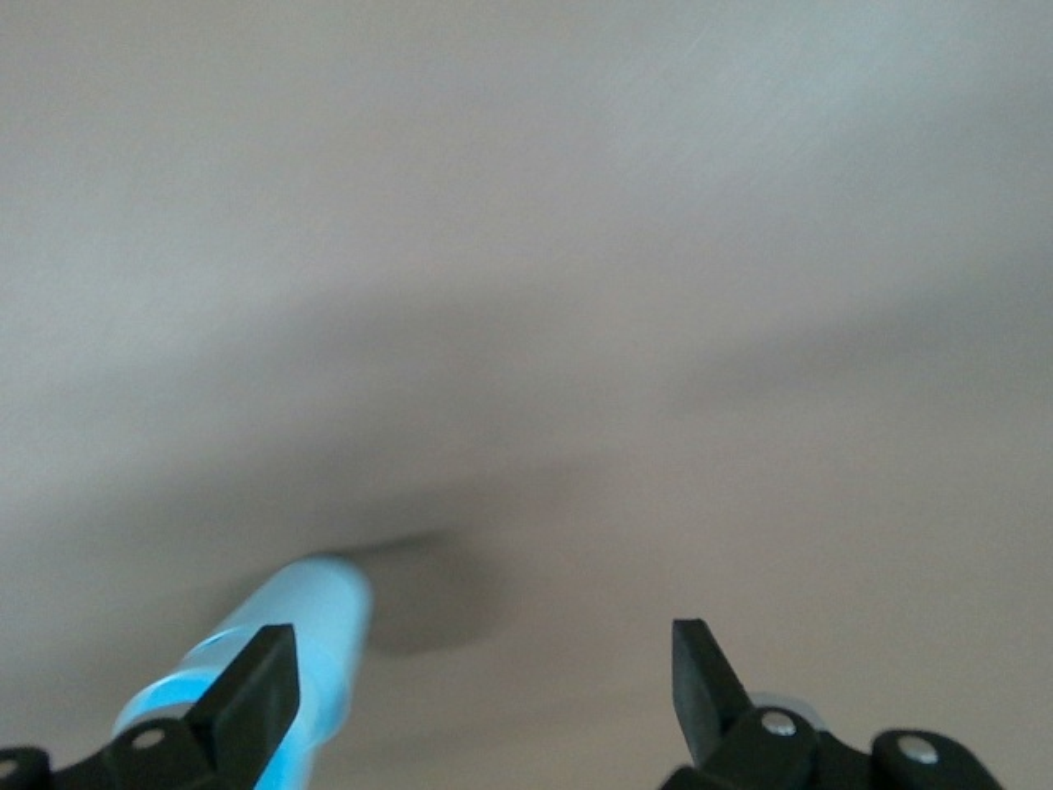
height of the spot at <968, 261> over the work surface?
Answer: 0.0 cm
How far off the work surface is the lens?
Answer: 32.2 cm
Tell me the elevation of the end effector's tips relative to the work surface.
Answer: 18.3 cm
